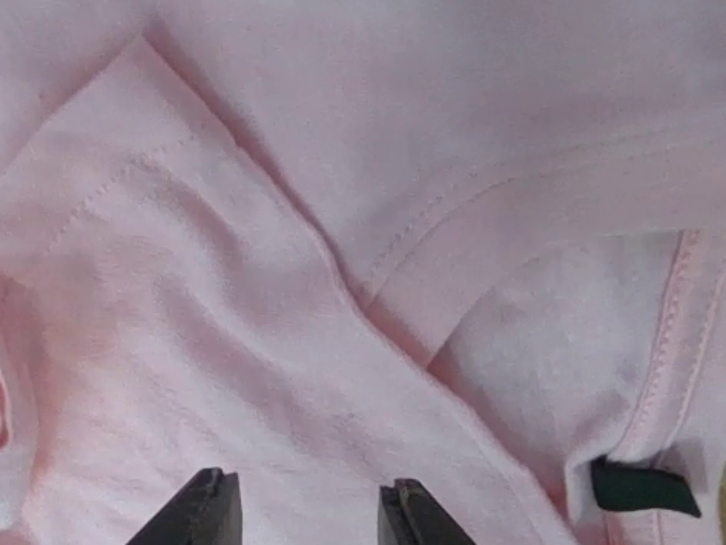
1. Find the depth of the dark neck label at [645, 488]. [inches]
The camera is 7.8 in from the dark neck label at [645, 488].
2. Is the spot at [19, 369] less than 20 in from the camera? (yes/no)
Yes
3. Is distance camera to the spot at [195, 355] smaller than 4.5 in? (yes/no)
No
4. Say the depth of the spot at [283, 65]. [inches]
Looks like 6.6 in.
5. Pick the farther one: the spot at [217, 174] or the spot at [226, 458].
The spot at [226, 458], I'd say.
6. How far away from the viewer does the spot at [508, 97] sit, in inches?
6.5 in, roughly.
7. What depth would a depth sensor at the camera report for the spot at [455, 218], in inches?
7.0 in or so.
